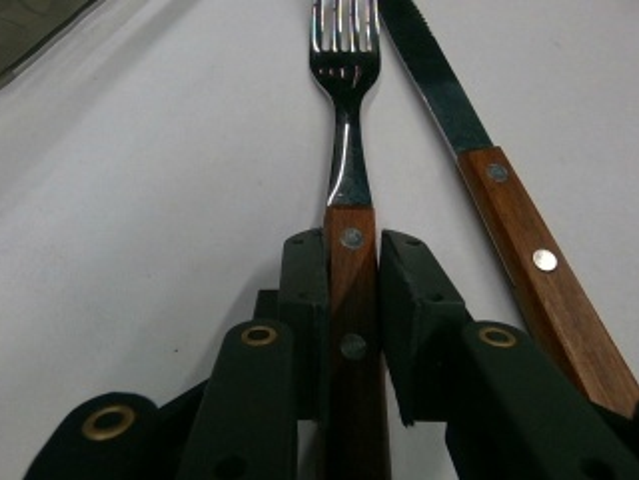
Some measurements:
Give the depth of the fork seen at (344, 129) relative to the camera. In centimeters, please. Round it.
13 cm.
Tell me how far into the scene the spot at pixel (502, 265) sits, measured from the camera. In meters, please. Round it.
0.12 m.
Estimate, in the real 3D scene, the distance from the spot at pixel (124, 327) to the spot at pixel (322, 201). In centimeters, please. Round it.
6 cm.
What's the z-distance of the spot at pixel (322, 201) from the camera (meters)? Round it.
0.12 m.
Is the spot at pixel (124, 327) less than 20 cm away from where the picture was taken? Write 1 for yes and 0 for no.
1
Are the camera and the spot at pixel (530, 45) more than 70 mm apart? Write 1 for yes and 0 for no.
1
